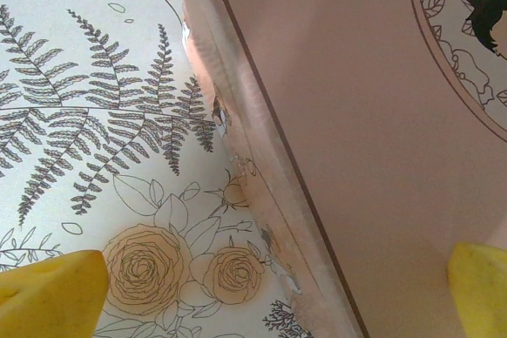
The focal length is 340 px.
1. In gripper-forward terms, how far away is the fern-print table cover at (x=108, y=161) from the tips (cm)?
6.8 cm
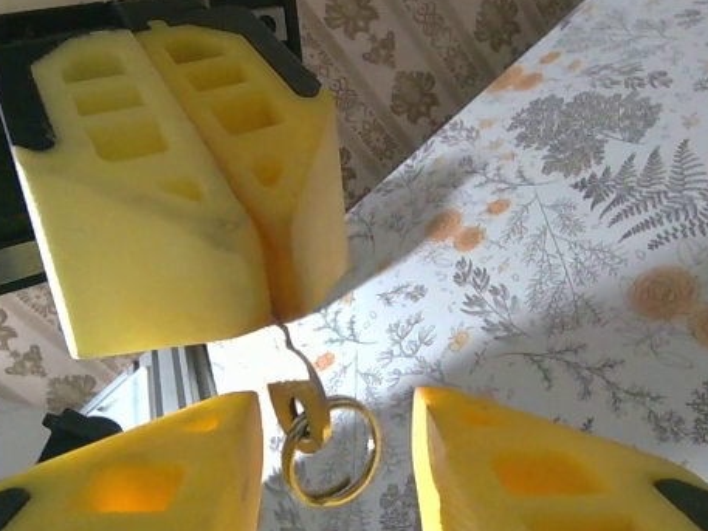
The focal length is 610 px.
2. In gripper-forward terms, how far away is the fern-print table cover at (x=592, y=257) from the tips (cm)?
29.4 cm
